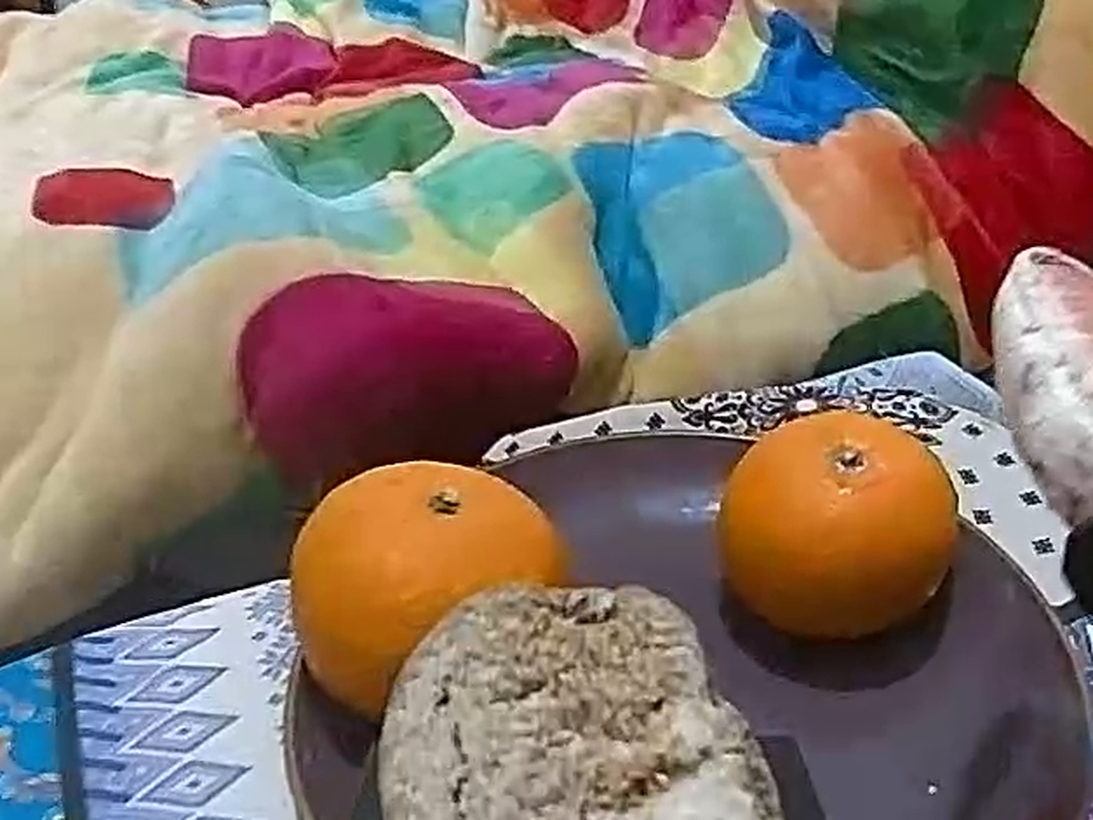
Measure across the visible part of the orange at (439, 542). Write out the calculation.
Physical size ~ 6.1 cm
Edges: (301, 644), (514, 487)
Apparent size = sqrt((514 - 301)**2 + (644 - 487)**2) = 265 px
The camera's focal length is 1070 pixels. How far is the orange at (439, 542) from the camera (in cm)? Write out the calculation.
Depth = focal length * physical size / apparent size = 1070 * 6.1 / 265 = 24.6 cm
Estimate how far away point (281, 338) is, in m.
0.427
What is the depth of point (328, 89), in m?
0.807
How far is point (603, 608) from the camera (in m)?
0.110
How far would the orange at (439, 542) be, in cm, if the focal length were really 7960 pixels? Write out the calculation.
Depth = focal length * physical size / apparent size = 7960 * 6.1 / 265 = 183.2 cm
